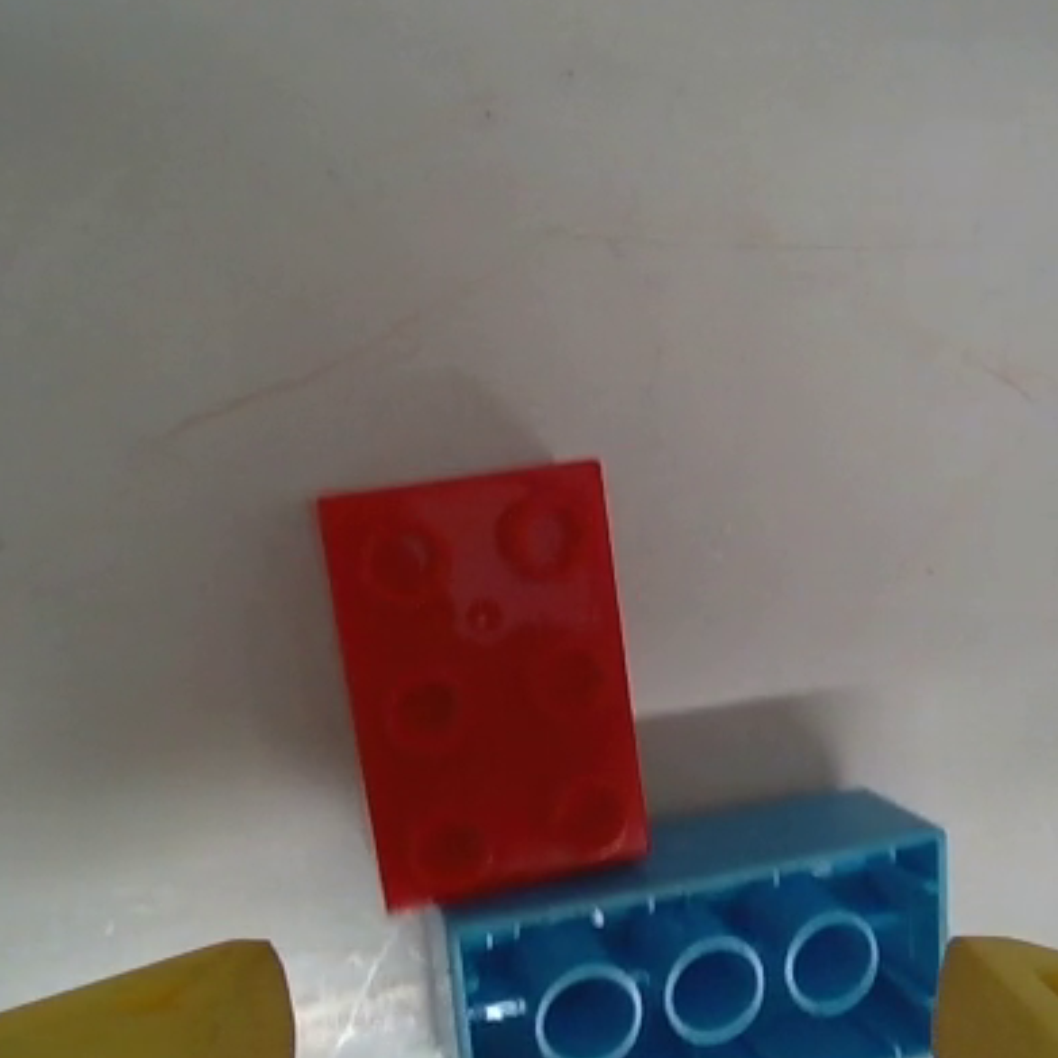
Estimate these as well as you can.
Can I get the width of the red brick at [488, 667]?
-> 0.03 meters.
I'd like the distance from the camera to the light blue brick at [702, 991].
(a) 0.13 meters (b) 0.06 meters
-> a
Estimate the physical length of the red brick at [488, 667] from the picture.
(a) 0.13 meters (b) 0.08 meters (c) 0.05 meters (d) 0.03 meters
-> c
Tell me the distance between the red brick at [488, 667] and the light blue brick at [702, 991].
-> 0.05 meters.
